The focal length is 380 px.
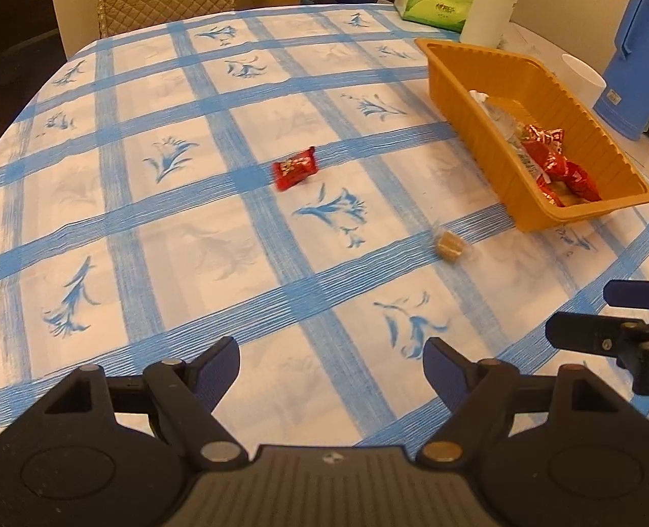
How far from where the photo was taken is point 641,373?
111mm

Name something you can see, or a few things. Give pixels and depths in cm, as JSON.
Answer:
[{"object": "red-wrapped candy", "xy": [296, 167], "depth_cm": 30.0}]

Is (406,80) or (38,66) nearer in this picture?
(406,80)

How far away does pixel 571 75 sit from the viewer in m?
0.41

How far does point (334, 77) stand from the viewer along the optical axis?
412 mm

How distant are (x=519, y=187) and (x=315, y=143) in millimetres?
191

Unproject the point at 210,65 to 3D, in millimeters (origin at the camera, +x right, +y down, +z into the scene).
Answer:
(-141, -240, 402)

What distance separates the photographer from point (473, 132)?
34.1 centimetres

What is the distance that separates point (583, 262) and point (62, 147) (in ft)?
1.78

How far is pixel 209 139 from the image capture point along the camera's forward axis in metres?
0.33

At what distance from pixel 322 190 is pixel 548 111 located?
0.35 meters

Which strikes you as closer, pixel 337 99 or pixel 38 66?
pixel 337 99

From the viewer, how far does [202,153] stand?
1.050 feet

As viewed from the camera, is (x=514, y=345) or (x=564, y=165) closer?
(x=514, y=345)

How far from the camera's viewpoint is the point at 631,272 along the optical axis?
0.32 m

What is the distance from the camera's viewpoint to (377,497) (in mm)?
50

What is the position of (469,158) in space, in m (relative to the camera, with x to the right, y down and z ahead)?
(0.151, -0.109, 0.365)

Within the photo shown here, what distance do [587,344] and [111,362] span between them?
10.95 inches
